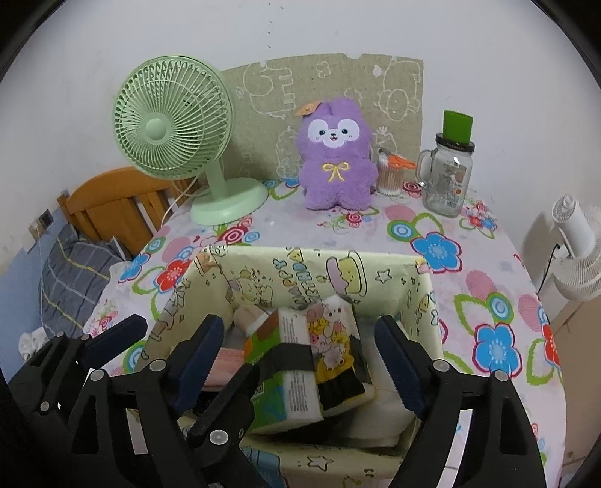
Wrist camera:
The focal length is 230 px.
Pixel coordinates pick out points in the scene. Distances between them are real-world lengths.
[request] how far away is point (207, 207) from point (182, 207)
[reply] approximately 12.1 centimetres
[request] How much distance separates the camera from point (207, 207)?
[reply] approximately 42.9 centimetres
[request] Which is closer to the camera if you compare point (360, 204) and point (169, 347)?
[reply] point (169, 347)
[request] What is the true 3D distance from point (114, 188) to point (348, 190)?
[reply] approximately 76.0 centimetres
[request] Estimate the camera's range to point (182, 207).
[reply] approximately 49.7 centimetres
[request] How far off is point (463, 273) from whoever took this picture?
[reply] approximately 26.0 centimetres
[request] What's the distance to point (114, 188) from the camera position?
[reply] approximately 58.2 centimetres
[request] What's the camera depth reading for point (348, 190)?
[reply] approximately 36.9 centimetres
